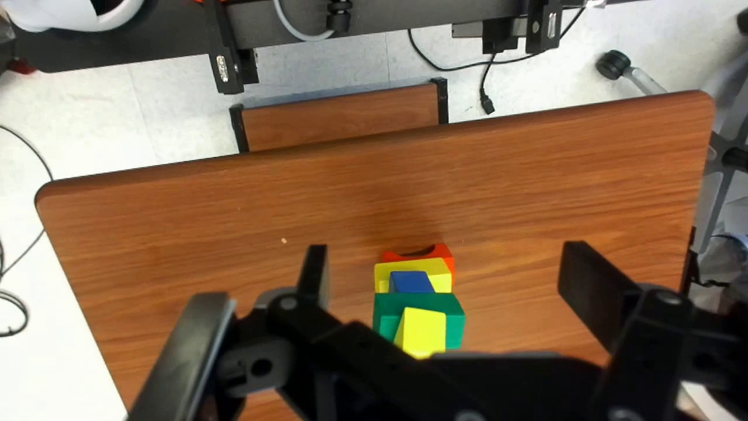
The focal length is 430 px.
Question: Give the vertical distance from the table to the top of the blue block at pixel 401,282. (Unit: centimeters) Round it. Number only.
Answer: 8

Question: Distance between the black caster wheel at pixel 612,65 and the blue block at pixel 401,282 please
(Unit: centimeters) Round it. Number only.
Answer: 93

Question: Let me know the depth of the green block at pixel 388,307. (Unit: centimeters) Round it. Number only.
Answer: 29

